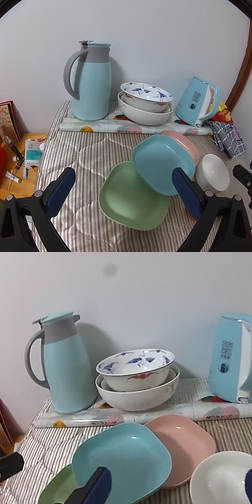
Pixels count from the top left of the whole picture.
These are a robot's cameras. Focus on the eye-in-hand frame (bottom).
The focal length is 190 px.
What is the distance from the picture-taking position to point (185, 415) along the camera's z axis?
37.1 centimetres

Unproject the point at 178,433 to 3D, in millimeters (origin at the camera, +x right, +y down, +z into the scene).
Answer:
(102, 109, 353)

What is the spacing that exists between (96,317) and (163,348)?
0.205 meters

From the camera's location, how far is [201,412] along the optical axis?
0.366 metres

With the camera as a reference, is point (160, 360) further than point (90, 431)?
Yes

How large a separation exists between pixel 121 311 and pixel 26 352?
0.838ft

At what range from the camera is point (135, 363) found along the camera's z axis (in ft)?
1.708

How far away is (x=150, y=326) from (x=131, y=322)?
50 mm

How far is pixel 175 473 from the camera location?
28.2cm

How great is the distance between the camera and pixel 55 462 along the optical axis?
354 mm

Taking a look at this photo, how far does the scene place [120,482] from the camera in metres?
0.254

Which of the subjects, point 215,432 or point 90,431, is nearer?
point 215,432

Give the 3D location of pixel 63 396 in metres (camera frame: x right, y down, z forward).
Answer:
(-0.157, 0.040, 0.460)

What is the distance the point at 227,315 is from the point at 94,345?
14.03 inches

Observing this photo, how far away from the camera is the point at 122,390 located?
1.296ft

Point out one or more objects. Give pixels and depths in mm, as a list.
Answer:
- green plate [56,493]: 280 mm
- blue plate [125,455]: 297 mm
- pink plate [184,439]: 340 mm
- white bowl [221,486]: 220 mm

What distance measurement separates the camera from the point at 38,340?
55.1 cm

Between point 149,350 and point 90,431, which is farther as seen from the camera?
point 149,350
